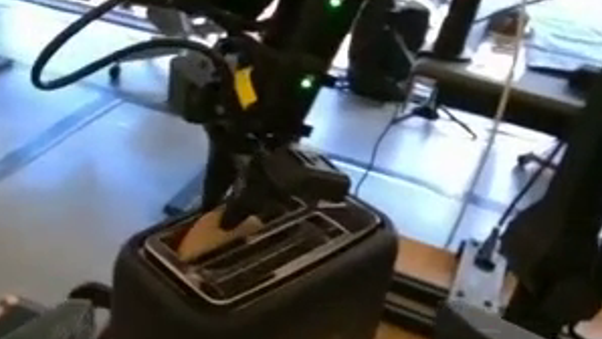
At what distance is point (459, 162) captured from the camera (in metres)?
3.066

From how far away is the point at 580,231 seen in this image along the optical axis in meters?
0.647

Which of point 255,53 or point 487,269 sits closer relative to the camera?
point 255,53

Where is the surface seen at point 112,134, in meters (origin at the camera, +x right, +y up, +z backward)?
(-0.824, 0.155, -2.772)

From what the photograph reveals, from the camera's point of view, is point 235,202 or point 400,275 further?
point 400,275

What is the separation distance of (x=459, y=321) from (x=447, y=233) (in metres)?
2.494

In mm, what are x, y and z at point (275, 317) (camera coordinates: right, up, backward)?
(-19, -108, -472)

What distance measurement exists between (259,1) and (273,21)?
22 millimetres

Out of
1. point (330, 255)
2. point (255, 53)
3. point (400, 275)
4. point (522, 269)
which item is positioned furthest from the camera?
point (400, 275)

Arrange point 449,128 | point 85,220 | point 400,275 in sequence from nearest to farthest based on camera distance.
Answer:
point 400,275, point 85,220, point 449,128

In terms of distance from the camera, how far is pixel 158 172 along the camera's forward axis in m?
2.574

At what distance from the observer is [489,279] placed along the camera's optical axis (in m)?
0.807

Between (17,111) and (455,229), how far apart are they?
1.928m

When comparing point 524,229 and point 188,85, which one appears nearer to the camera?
point 188,85

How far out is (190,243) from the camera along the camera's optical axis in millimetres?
499

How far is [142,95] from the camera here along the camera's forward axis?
313.1cm

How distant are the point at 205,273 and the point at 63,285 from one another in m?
1.614

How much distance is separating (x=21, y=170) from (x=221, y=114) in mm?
2207

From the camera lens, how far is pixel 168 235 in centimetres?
50.3

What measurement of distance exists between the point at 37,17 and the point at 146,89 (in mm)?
1170

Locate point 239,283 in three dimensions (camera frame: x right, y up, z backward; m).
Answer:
(-0.046, -0.083, -0.471)

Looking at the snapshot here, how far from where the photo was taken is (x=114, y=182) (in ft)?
8.081

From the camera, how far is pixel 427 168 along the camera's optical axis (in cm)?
298.0
